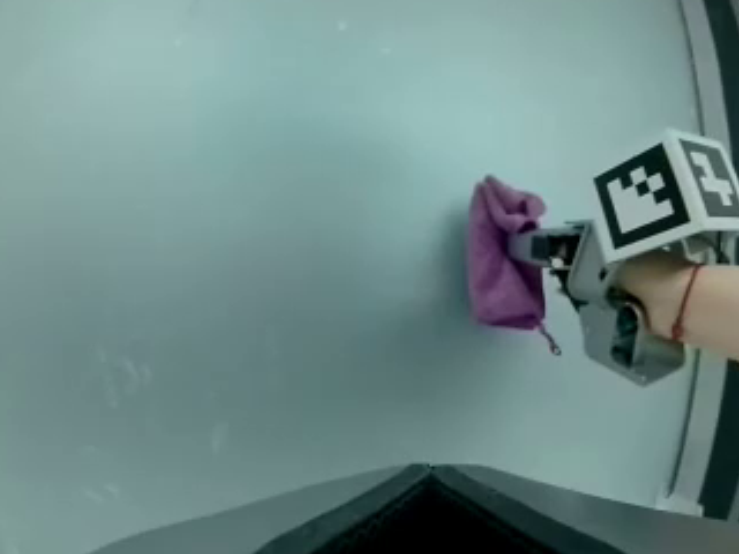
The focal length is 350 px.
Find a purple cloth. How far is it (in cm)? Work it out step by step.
Pixel: (509, 296)
Edge pixels: (504, 326), (507, 185)
Apparent size = sqrt((507 - 504)^2 + (326 - 185)^2) = 141 px
Physical size ≈ 13.1 cm
Distance = focal length * physical size / apparent size = 350 * 13.1 / 141 = 32.5 cm
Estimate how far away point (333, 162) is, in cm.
28.9
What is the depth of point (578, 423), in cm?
40.3
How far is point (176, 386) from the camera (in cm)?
24.4
